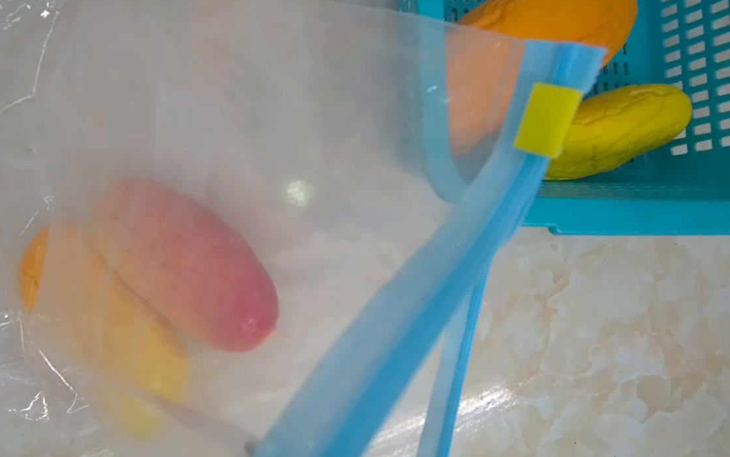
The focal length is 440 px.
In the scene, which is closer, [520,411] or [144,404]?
[144,404]

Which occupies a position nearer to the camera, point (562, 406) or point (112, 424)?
point (112, 424)

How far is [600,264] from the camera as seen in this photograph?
1.183ft

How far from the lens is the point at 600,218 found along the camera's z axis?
0.235m

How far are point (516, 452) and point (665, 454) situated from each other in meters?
0.117

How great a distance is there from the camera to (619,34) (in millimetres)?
292

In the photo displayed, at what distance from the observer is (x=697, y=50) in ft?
1.172

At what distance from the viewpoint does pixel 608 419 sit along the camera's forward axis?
0.358m

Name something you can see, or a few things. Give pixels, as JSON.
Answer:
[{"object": "yellow slider", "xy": [547, 128]}, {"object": "red-pink mango", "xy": [193, 264]}, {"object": "clear zip-top bag", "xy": [259, 106]}, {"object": "blue zipper strip", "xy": [395, 324]}, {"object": "yellow-orange mango", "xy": [124, 330]}]

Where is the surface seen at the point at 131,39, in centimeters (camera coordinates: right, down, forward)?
(-14.5, -11.1, 25.0)

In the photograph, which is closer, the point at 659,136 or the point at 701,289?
the point at 659,136

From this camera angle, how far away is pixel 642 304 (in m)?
0.372

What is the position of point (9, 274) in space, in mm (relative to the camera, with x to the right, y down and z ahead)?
(-210, 26, 225)

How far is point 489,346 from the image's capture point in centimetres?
32.9

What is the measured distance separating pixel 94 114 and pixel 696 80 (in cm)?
40.3

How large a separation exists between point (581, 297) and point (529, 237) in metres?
0.056

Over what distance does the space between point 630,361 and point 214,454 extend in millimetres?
298

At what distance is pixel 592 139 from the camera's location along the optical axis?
297mm
